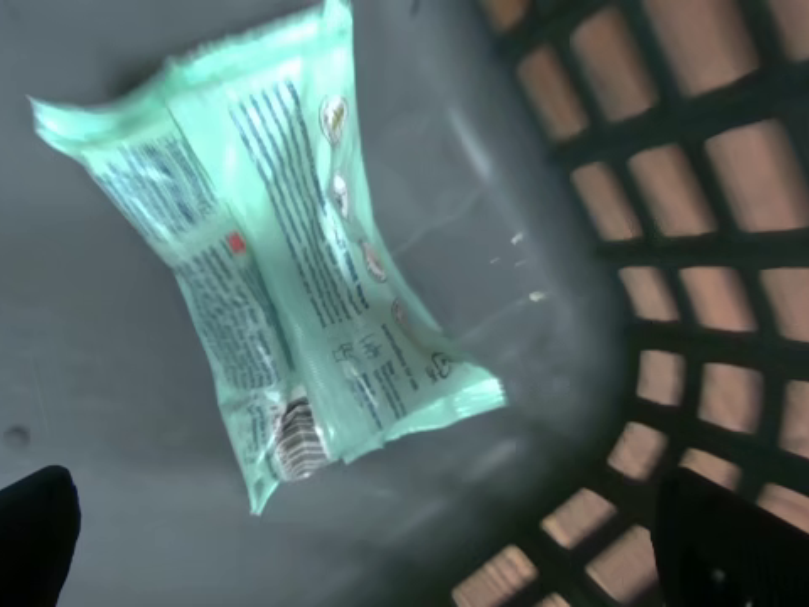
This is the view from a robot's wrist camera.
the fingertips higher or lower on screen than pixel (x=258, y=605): higher
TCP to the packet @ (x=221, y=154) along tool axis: 0.065 m
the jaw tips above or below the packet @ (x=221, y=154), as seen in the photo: below
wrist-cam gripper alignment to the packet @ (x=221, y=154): left 0.032 m, then up 0.047 m
